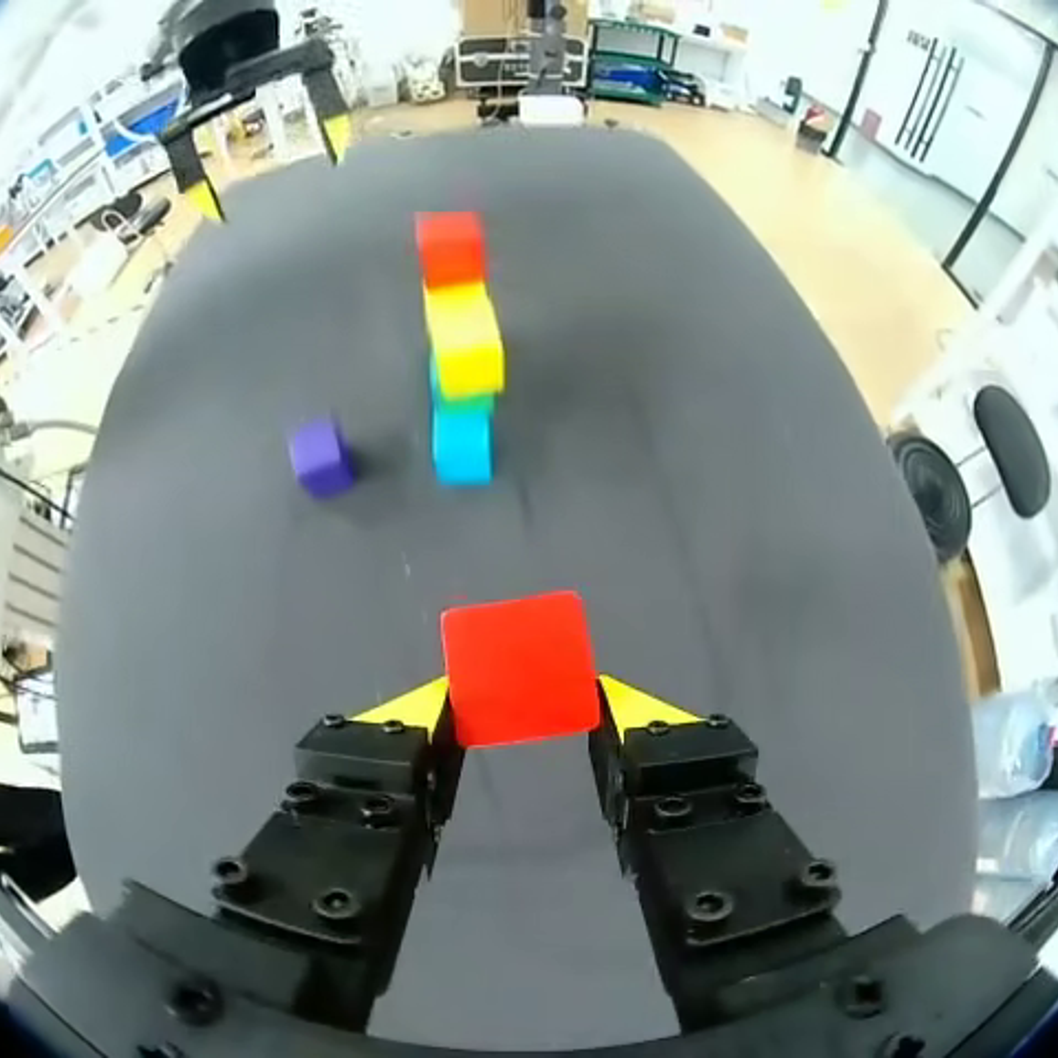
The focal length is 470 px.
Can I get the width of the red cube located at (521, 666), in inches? Roughly 1.3 in.
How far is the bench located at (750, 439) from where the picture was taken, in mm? About 291 mm from the camera.
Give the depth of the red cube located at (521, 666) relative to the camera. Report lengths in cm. 9.8 cm or so.
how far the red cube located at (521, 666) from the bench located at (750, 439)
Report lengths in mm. Approximately 256 mm.
